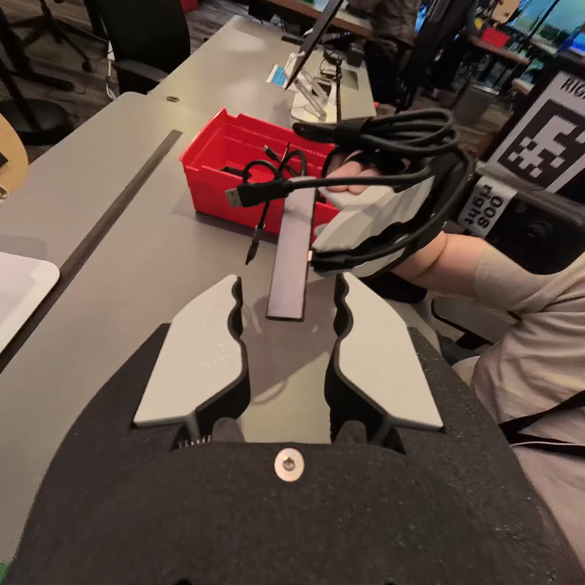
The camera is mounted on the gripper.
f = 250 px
Q1. the depth at pixel (50, 143)?
A1. about 143.4 centimeters

Q2. I want to know how far pixel (34, 409) is from the camera.
A2. about 25.7 centimeters

Q3. Distance from camera: which is greater, pixel (548, 63) or pixel (402, 172)?
A3. pixel (548, 63)

Q4. Compute the depth of pixel (173, 210) in camera coordinates.
A4. about 45.0 centimeters

